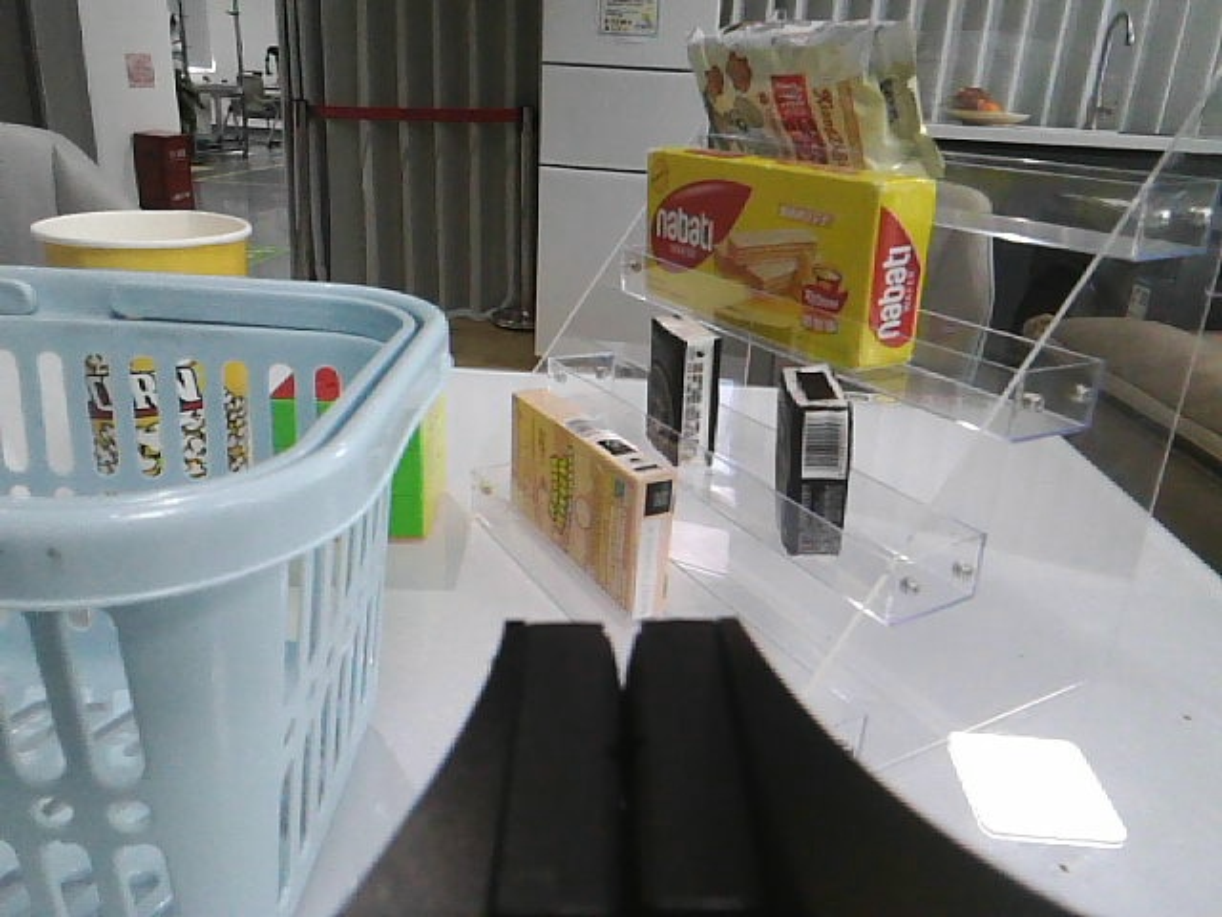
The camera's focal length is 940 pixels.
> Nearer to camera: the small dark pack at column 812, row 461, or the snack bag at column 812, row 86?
In the depth comparison of the small dark pack at column 812, row 461 and the snack bag at column 812, row 86, the closer one is the small dark pack.
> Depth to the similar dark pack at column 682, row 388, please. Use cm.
The camera sees the similar dark pack at column 682, row 388 at a depth of 49.9 centimetres.
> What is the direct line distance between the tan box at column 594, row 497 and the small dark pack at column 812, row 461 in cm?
The Euclidean distance from the tan box at column 594, row 497 to the small dark pack at column 812, row 461 measures 13.2 centimetres.
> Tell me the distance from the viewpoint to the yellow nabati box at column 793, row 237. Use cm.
Looking through the camera, the yellow nabati box at column 793, row 237 is about 48.2 centimetres away.
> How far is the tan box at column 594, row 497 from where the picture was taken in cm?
The depth of the tan box at column 594, row 497 is 50.8 centimetres.
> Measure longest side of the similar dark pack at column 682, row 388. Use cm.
Tip to tip, the similar dark pack at column 682, row 388 measures about 7.9 centimetres.
